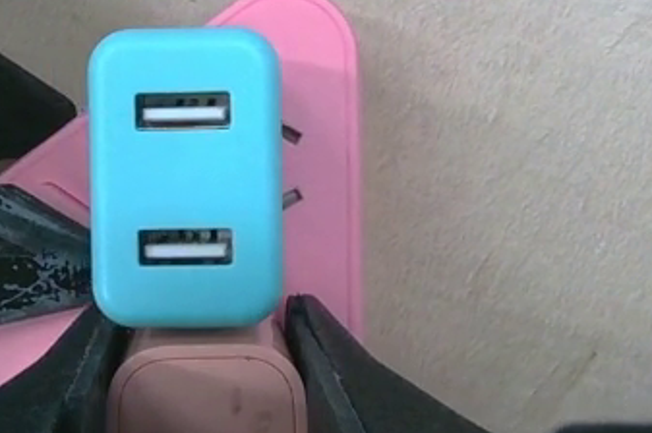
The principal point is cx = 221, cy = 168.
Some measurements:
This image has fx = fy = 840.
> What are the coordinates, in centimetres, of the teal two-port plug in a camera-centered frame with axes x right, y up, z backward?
(-0.5, -0.1, -11.0)
